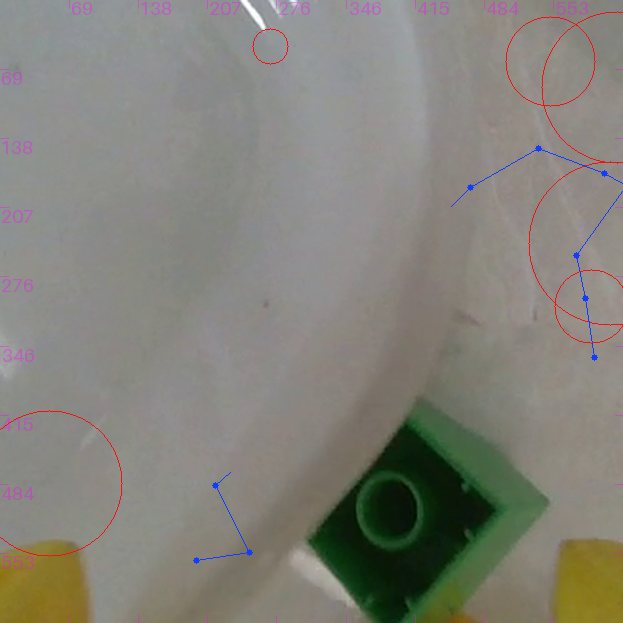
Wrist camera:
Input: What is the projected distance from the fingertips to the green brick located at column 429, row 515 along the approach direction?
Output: 32 mm.
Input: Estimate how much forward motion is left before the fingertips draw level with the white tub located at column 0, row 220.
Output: 60 mm.
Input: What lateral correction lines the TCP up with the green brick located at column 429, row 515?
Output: Right 19 mm.
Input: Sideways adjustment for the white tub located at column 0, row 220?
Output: Left 57 mm.
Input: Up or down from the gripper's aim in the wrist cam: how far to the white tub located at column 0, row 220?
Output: Up 26 mm.
